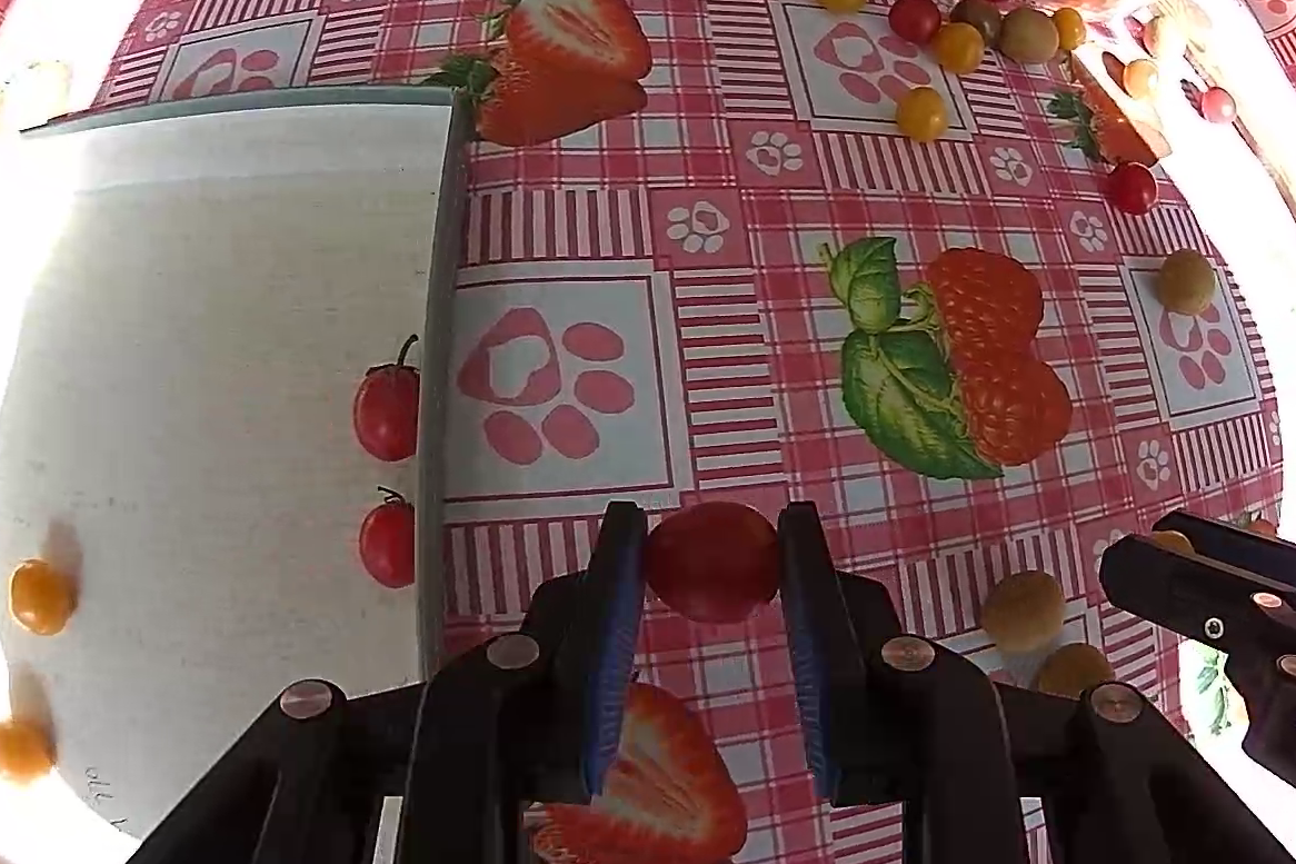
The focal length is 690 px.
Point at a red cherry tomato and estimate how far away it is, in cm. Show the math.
Position in the image: (708, 557)
Opposite edges: (712, 503), (712, 623)
Apparent size = 623 - 503 = 120 px
Actual size ≈ 2.1 cm
Distance = focal length * actual size / apparent size = 690 * 2.1 / 120 = 12.1 cm
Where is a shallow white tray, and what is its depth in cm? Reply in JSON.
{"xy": [159, 311], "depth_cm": 16.2}
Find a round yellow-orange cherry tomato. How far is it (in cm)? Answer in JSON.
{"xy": [918, 110], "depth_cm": 22.3}
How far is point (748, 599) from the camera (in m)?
0.111
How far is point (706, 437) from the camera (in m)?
0.185
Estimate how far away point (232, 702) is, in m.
0.131
